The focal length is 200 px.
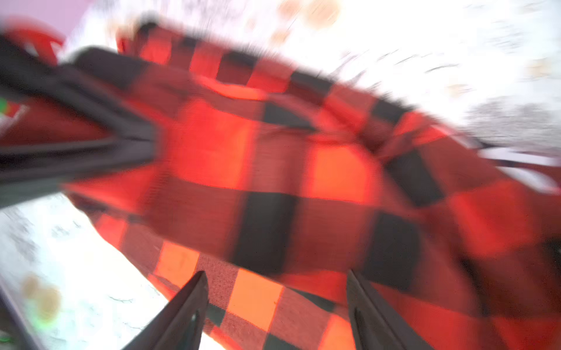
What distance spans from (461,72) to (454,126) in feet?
0.163

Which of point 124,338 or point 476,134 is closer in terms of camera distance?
point 476,134

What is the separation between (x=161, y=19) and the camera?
283 mm

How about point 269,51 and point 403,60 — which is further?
point 269,51

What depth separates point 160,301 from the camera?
20.1 cm

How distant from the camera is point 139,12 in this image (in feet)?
0.974

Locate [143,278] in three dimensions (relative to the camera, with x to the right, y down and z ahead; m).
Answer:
(-0.145, 0.109, 0.211)

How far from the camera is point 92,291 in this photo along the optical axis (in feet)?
0.728

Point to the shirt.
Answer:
[273,181]

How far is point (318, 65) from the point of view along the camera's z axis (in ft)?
0.698

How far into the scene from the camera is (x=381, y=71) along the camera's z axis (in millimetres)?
196

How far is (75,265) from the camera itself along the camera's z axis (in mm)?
234

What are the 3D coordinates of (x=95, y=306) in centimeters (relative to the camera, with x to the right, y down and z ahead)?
(-20.3, 14.2, 21.7)

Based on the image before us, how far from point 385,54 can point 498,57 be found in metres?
0.092

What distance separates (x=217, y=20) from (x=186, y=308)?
0.986 feet

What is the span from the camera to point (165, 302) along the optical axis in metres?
0.199

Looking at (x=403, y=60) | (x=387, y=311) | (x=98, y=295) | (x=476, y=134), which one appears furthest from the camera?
(x=98, y=295)

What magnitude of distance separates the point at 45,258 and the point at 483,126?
495 millimetres
